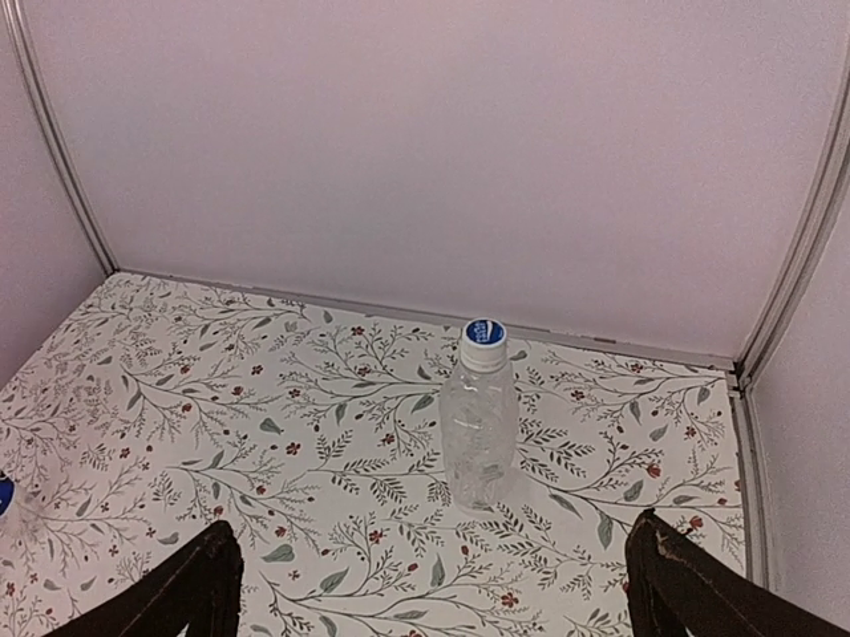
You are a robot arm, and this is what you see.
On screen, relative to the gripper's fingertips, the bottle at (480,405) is higher.
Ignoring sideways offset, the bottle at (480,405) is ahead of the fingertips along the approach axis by 19.6 cm.
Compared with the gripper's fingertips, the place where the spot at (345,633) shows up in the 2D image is lower.
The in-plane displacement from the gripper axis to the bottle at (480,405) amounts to 3.7 cm right and 10.4 cm down.
